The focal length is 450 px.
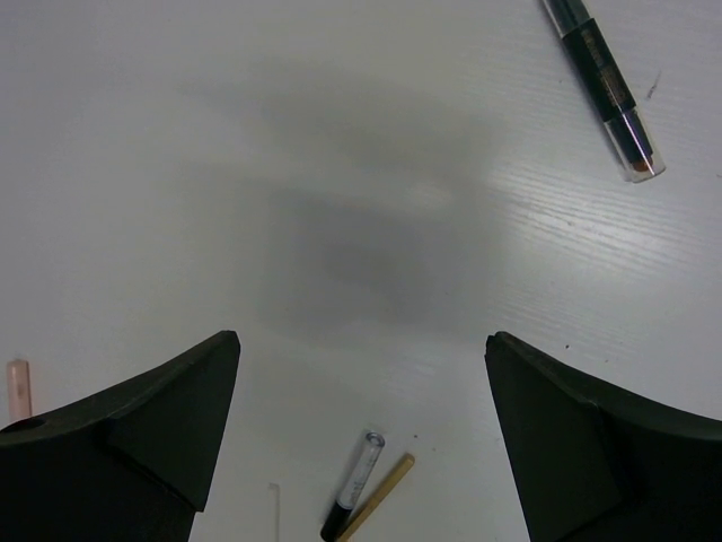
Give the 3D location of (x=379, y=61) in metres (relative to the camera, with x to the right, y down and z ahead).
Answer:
(0.006, -0.122, 0.250)

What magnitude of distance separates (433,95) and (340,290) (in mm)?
128

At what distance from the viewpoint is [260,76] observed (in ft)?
0.87

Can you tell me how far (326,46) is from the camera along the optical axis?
0.833ft

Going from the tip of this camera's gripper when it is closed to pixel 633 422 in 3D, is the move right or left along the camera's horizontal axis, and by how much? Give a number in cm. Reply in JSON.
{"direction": "right", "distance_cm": 4.6}

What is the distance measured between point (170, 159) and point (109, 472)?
0.835 feet

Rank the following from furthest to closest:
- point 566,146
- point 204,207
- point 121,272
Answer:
point 121,272 → point 204,207 → point 566,146

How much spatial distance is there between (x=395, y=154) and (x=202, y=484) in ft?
0.66

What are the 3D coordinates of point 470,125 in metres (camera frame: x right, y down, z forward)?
(0.057, -0.084, 0.247)

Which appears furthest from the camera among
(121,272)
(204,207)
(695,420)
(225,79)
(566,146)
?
(121,272)

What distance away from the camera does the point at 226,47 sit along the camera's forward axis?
0.27 metres

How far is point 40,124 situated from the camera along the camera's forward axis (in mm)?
303

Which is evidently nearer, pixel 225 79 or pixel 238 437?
pixel 225 79

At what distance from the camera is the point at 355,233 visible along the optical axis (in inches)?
10.78

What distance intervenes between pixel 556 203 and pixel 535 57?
0.259 feet

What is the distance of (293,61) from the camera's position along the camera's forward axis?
25.9 cm

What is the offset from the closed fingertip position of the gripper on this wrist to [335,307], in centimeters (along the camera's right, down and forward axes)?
(-1.9, -0.2, 13.8)

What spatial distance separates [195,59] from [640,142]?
25.9 cm

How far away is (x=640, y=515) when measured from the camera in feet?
0.22

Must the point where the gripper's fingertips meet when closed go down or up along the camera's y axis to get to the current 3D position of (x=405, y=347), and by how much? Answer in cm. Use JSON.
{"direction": "down", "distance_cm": 2.3}

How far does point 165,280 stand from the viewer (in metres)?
0.31

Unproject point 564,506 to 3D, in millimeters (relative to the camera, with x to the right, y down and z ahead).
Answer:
(41, 48, 92)

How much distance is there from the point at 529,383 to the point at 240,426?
263 millimetres

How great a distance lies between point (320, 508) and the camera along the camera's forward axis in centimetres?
32.3

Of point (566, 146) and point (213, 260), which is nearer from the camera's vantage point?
point (566, 146)

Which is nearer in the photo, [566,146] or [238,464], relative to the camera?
[566,146]

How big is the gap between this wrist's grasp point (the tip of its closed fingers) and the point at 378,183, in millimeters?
139
